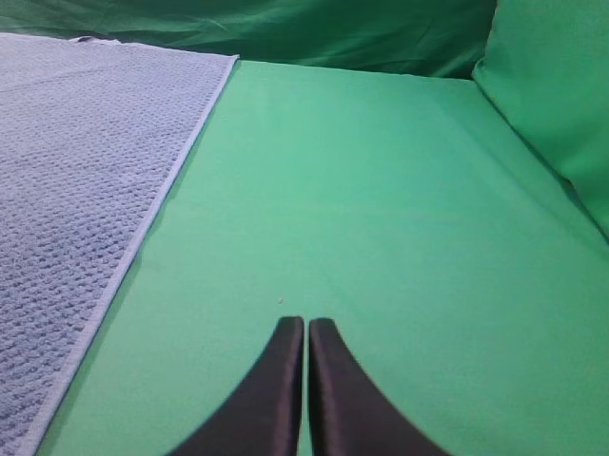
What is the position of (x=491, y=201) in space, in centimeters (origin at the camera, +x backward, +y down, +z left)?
(-41.5, -1.2, -16.5)

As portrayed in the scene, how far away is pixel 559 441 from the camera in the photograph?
24.0cm

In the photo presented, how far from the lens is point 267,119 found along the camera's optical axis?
522 mm

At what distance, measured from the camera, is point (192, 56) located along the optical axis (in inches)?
25.94

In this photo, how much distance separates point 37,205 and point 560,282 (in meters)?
0.391

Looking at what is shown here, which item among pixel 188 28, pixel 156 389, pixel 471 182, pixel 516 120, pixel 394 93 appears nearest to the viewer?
pixel 156 389

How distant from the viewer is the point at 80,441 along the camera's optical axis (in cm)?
22.5

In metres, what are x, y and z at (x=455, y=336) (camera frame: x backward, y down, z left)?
(-0.291, 0.075, -0.093)

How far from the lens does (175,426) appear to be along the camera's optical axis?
0.233 m

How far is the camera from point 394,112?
55.8 centimetres

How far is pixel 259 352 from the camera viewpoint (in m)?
0.272

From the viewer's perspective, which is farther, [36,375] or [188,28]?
[188,28]

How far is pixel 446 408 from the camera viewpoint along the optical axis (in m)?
0.251

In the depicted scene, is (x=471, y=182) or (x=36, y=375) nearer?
(x=36, y=375)

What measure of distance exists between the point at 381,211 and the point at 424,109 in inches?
9.05

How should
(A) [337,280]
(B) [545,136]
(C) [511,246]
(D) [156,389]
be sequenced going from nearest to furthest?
(D) [156,389]
(A) [337,280]
(C) [511,246]
(B) [545,136]

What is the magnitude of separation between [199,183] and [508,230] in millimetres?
261

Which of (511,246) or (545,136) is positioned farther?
(545,136)

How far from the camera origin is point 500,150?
1.622 ft

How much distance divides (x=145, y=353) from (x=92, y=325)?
1.56 inches

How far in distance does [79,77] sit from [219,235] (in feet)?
1.157

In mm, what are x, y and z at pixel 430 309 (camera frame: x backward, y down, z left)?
(-307, 61, -82)

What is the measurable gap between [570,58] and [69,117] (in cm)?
49.6
